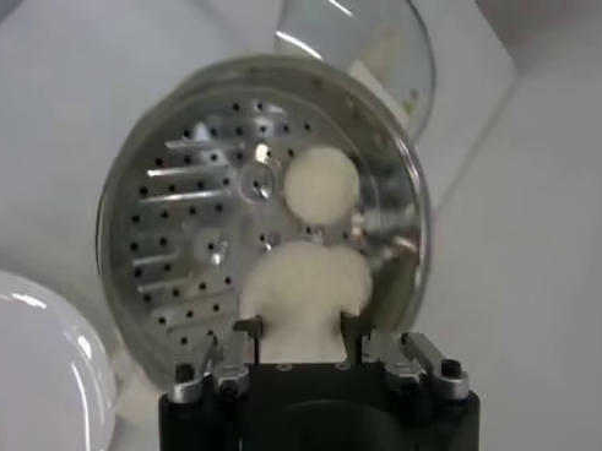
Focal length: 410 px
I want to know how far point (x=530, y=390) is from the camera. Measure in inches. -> Roughly 16.7 in from the viewpoint.
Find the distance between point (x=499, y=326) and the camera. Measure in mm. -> 496 mm, roughly.
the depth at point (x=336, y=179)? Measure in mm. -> About 367 mm.
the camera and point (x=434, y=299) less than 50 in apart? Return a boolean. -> true
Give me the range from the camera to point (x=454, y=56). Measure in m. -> Approximately 0.694 m.
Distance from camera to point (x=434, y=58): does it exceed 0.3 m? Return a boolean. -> true
